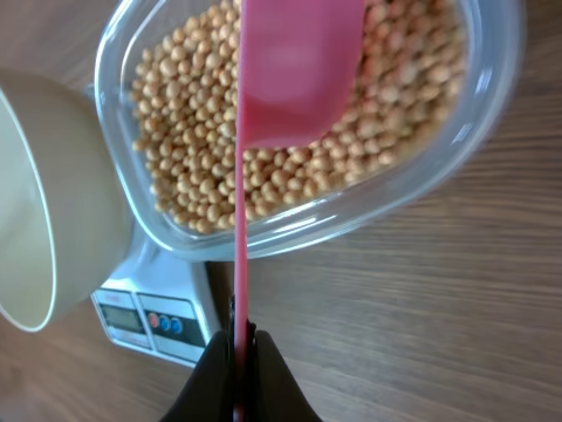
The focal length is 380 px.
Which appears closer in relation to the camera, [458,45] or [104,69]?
[458,45]

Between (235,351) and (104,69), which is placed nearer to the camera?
(235,351)

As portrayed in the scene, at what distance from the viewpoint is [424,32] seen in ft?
0.408

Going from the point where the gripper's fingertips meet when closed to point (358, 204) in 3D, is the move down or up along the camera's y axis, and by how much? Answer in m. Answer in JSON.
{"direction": "up", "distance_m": 0.037}

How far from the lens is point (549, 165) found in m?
0.149

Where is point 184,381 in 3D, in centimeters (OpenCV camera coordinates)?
(-8.3, 14.5, 31.6)

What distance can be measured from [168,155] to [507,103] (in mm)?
143

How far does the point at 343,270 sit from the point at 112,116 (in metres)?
0.142

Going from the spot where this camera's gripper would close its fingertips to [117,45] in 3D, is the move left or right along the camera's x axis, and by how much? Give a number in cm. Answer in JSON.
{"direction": "left", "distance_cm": 6.5}

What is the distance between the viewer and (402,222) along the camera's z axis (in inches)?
7.22

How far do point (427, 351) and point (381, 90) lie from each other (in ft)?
0.419

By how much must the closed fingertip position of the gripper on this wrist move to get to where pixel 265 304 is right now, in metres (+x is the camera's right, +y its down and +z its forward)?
(-0.001, 0.025, 0.149)

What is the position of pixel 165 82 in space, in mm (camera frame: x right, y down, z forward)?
(-55, -61, 176)

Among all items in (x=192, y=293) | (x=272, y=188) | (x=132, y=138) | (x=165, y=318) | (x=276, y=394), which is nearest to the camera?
(x=276, y=394)

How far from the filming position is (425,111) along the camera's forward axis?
0.419 feet

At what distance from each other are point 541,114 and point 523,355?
0.097 m

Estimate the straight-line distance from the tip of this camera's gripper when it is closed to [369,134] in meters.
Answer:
0.084

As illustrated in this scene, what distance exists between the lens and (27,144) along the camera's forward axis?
0.168m

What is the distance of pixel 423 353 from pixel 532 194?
0.089 meters

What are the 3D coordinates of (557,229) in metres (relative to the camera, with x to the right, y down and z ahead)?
(0.103, 0.007, 0.151)

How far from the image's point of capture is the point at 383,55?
0.132m

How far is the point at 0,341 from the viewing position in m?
0.645

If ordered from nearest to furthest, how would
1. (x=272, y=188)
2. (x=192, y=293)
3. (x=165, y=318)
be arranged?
(x=272, y=188)
(x=192, y=293)
(x=165, y=318)

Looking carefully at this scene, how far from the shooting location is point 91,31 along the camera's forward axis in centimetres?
28.7

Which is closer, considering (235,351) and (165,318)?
(235,351)

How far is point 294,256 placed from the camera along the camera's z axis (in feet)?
0.731

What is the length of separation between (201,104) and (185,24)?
0.120 ft
